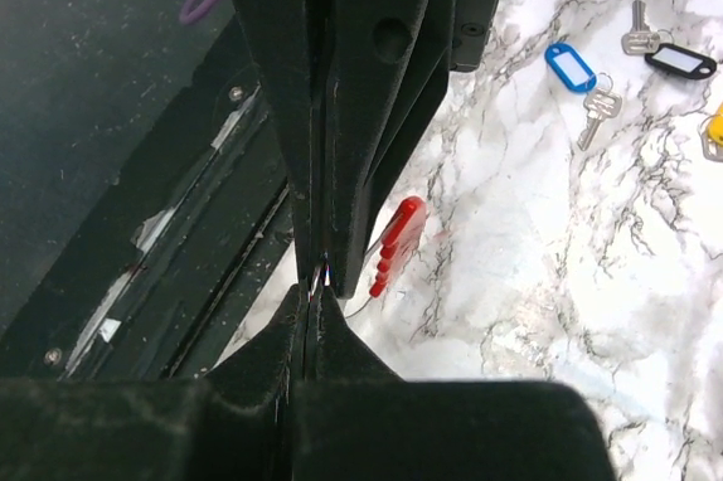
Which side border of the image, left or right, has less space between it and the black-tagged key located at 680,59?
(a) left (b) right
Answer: b
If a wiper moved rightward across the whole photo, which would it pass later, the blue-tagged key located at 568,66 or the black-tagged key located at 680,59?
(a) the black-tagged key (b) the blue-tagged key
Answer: a
